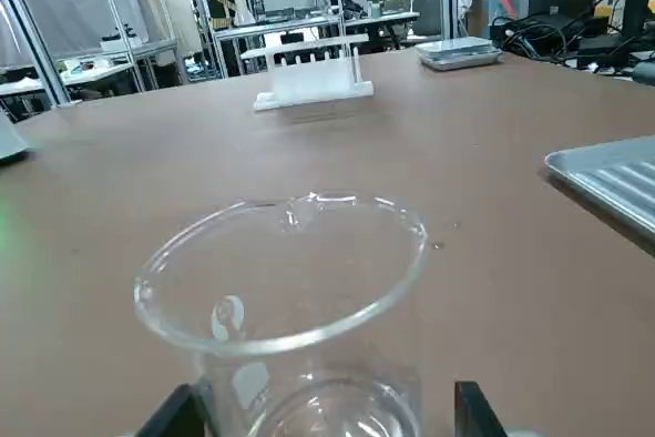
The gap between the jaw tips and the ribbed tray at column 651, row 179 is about 31.7cm.
